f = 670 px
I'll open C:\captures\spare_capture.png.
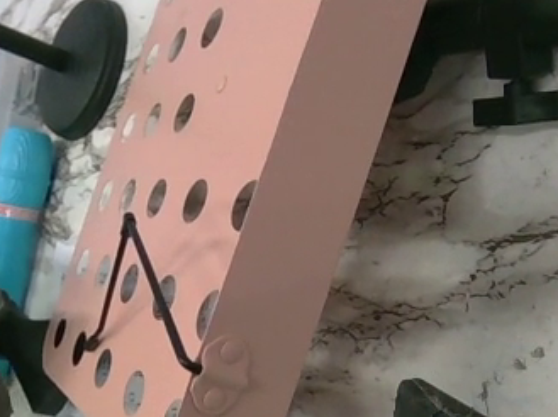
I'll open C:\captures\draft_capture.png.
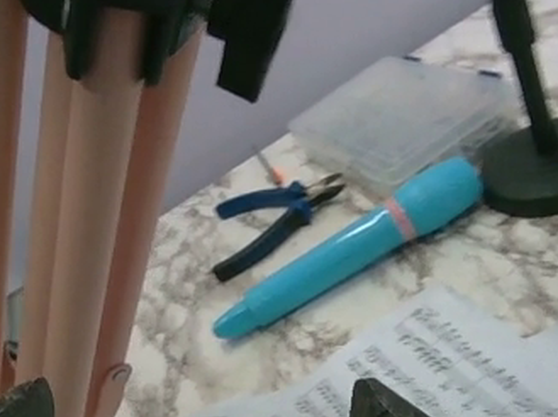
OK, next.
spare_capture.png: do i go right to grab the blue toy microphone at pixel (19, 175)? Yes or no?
No.

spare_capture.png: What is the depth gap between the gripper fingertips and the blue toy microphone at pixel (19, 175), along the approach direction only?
0.327 metres.

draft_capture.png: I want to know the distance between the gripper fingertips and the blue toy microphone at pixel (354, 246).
0.387 metres.

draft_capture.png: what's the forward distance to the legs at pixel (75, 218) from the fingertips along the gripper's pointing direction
0.063 metres.

